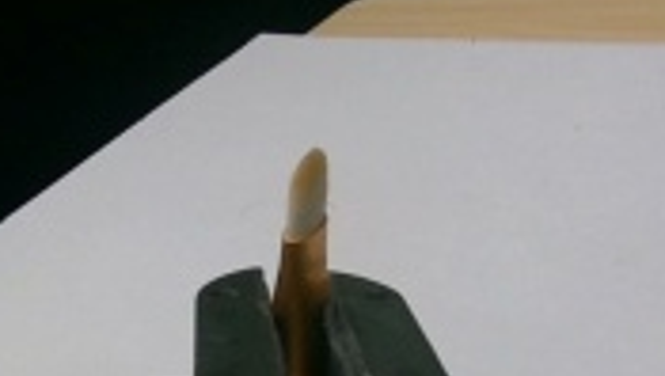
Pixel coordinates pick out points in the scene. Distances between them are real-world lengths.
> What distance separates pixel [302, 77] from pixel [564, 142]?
Approximately 21 centimeters.
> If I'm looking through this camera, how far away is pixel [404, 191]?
39 centimeters or so.
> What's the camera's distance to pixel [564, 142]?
Estimated at 38 centimeters.
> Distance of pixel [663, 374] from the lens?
That's 25 centimeters.
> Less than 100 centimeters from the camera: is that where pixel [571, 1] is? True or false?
True.
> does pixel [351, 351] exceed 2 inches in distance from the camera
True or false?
True.
